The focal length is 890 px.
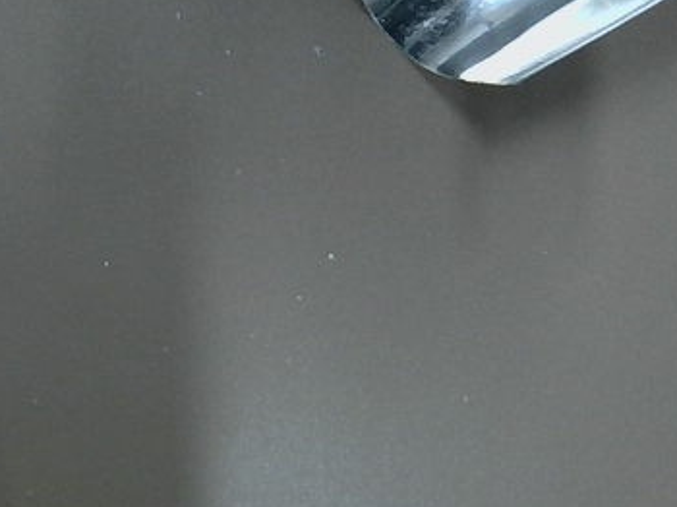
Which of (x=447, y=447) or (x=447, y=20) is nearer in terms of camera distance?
(x=447, y=20)

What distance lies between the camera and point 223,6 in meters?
0.273

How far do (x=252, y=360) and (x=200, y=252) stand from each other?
0.039 metres

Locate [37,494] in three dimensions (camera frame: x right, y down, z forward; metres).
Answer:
(-0.099, 0.080, 0.288)

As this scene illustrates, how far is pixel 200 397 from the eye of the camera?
287 millimetres

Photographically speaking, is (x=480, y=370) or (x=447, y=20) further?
(x=480, y=370)

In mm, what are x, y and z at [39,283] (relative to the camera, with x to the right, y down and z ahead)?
(-96, 10, 280)

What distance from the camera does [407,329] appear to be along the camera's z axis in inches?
11.35

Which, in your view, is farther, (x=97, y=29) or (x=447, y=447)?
(x=447, y=447)

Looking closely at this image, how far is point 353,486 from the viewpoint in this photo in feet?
0.961

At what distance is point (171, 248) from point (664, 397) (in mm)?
163

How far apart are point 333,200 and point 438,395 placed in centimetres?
7.1

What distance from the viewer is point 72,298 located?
0.281m

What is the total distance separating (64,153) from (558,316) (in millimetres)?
164

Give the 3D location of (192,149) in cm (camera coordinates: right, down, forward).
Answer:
(-4.6, -3.3, 27.8)

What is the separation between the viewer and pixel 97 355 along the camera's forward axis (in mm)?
284

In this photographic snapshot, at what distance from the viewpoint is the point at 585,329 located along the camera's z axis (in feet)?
0.956

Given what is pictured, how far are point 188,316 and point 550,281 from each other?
0.375 ft

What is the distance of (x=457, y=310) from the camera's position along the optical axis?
288 mm

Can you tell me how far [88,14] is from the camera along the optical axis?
27.1 centimetres

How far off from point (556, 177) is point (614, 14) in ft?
0.169
